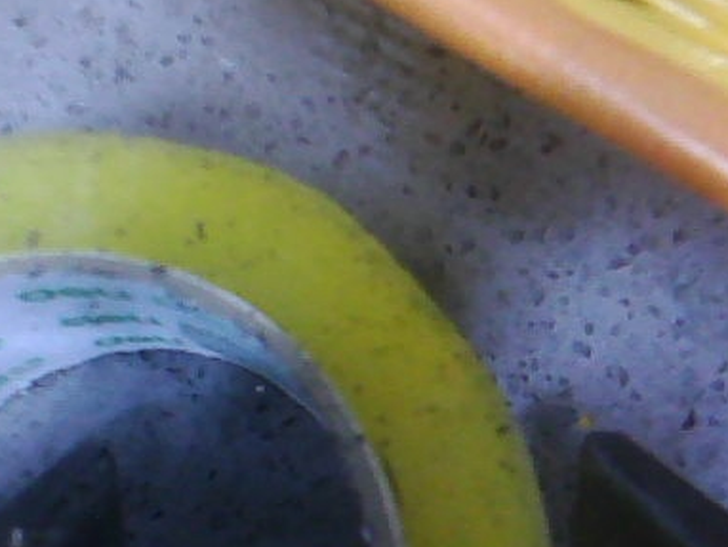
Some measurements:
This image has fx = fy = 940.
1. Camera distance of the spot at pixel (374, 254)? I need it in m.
Depth: 0.099 meters.
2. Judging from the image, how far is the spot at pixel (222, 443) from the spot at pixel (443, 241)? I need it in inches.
My estimate is 1.8 inches.
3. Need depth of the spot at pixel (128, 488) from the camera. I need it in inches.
5.5 inches or so.
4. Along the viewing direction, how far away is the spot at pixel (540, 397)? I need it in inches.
Maybe 5.6 inches.
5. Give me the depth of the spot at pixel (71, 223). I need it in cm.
The spot at pixel (71, 223) sits about 9.9 centimeters away.
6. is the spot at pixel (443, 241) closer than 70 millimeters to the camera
No
